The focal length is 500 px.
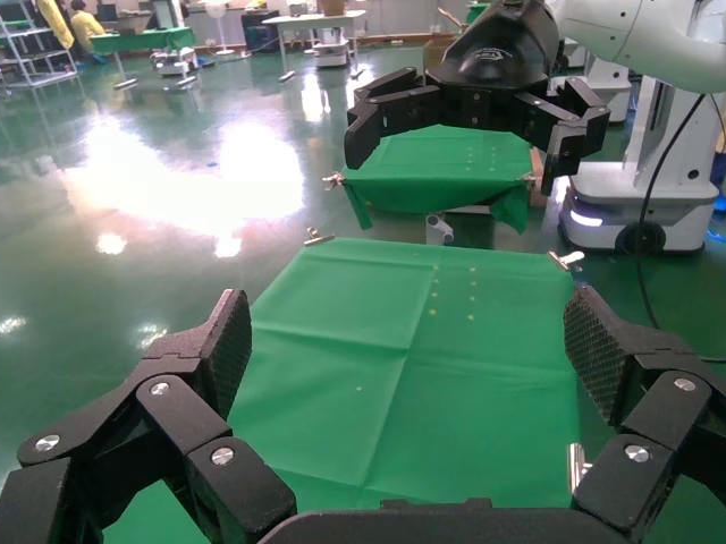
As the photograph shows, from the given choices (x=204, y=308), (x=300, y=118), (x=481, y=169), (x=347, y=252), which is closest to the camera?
(x=347, y=252)

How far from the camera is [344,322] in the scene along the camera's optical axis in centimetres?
88.3

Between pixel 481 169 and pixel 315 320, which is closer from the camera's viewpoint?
pixel 315 320

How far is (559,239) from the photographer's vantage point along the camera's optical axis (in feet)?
7.79

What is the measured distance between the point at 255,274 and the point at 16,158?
2.62 meters

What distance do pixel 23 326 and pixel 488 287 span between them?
199.3cm

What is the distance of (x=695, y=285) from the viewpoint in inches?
74.69

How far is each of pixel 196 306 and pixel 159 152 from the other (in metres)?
2.06

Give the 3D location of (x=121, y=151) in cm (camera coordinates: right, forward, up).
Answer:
(-182.1, 377.3, 91.4)

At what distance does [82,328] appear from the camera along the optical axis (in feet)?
6.71

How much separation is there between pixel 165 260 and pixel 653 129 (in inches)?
88.10

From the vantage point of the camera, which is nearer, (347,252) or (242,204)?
(347,252)

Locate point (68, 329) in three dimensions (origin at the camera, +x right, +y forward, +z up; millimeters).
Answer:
(-1211, 2047, -237)

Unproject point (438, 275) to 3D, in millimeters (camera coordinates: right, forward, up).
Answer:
(155, 1009, -8)

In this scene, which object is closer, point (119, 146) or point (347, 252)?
point (347, 252)

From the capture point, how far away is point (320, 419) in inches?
27.34

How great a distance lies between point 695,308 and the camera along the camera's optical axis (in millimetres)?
1778

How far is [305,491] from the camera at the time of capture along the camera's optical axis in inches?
23.57

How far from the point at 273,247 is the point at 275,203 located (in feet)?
1.75

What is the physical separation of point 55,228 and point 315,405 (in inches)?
105.25

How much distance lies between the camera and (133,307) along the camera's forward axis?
7.070ft

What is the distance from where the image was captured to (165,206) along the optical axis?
298.2 cm

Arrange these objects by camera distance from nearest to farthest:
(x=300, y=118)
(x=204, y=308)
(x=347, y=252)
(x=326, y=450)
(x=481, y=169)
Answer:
(x=326, y=450), (x=347, y=252), (x=481, y=169), (x=204, y=308), (x=300, y=118)
